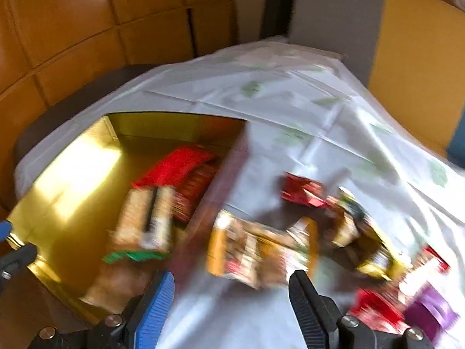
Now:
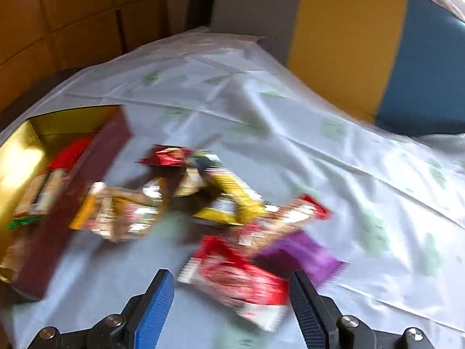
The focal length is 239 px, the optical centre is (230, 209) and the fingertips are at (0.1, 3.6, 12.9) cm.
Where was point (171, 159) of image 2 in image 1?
[316, 198]
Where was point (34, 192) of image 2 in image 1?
[138, 213]
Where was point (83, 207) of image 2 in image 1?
[212, 241]
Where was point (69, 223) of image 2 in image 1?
[205, 264]
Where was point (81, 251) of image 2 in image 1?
[204, 291]
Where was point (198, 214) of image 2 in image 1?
[359, 267]
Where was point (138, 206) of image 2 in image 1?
[286, 250]
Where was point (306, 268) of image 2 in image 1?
[437, 321]
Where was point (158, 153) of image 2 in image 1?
[303, 189]
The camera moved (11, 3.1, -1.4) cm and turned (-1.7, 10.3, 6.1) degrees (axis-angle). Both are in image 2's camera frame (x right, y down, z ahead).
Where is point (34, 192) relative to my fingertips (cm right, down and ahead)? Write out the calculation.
Same point in image 1: (138, 213)
Lens distortion: too large to triangulate
Depth by eye ≈ 21.6 cm
Right of the camera ≈ -23.6 cm
Down from the camera ≈ -2.1 cm
Offset = (right, down, depth) - fingertips = (-23.6, -2.1, 21.6) - (0.1, 3.6, 12.9) = (-23.7, -5.7, 8.7) cm
Between the fingers? no
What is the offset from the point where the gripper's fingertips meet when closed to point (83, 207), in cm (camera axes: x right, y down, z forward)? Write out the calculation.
Same point in image 1: (212, 241)
Lens distortion: too large to triangulate
Depth by eye ≈ 22.9 cm
Right of the camera ≈ -16.2 cm
Down from the camera ≈ -0.3 cm
Offset = (right, down, depth) - fingertips = (-16.2, -0.3, 22.9) - (0.1, 3.6, 12.9) = (-16.3, -3.9, 10.0) cm
Between the fingers? no
